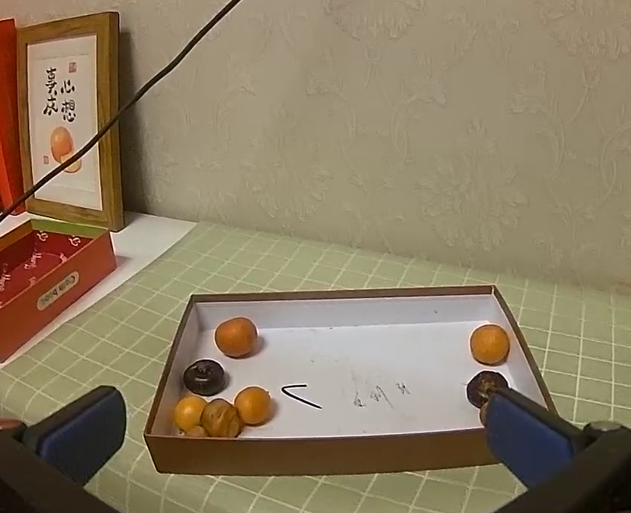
The z-distance from the camera to point x=600, y=175 is 0.594 meters.
The range from the camera to point x=123, y=295 is 0.662 meters.
The 3D distance between point x=96, y=95 and point x=170, y=59 comes to 0.130 meters.
Of point x=408, y=416 and point x=96, y=95, the one sitting further away is point x=96, y=95.
As the crow flies, point x=123, y=295 to point x=600, y=175 is 0.604 meters.
Measured from the camera, point x=170, y=59 is 0.774 meters away.
As far as I can tell, point x=571, y=282 is 0.666 meters from the camera.
